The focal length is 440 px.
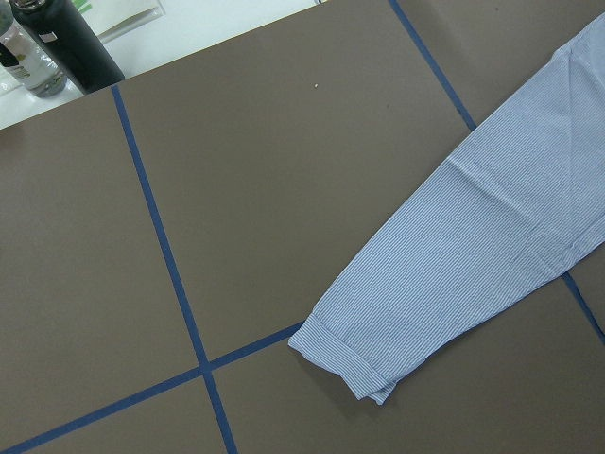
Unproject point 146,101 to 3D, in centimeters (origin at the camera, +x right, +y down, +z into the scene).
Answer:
(-20.9, -17.2, 59.0)

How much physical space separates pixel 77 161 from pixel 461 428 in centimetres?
55.2

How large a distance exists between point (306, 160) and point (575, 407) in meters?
0.39

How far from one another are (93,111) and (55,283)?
23.4 cm

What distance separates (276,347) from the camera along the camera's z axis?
48.0 centimetres

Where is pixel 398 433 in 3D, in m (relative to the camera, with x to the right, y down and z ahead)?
(0.097, 0.207, 0.445)

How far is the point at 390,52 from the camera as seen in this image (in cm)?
58.5

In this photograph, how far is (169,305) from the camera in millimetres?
503

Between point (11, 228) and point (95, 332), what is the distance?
180mm

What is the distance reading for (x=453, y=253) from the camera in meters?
0.49

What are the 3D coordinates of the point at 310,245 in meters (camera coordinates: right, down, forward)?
(0.009, 0.019, 0.513)

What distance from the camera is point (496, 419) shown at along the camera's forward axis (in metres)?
0.44

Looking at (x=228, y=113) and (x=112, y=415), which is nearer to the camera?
(x=112, y=415)

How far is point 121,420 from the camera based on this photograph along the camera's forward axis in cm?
46.8

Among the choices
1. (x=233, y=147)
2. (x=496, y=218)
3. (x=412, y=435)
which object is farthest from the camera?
(x=233, y=147)

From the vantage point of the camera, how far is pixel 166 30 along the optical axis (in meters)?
0.73

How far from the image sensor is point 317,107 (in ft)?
1.86

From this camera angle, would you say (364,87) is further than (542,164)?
Yes

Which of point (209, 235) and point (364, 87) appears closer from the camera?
point (209, 235)

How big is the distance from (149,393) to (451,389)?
1.048 ft

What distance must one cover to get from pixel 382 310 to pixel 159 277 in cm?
25.9

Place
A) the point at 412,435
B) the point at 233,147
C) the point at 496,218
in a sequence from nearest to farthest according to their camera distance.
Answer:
the point at 412,435, the point at 496,218, the point at 233,147

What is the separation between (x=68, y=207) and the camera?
21.68 inches
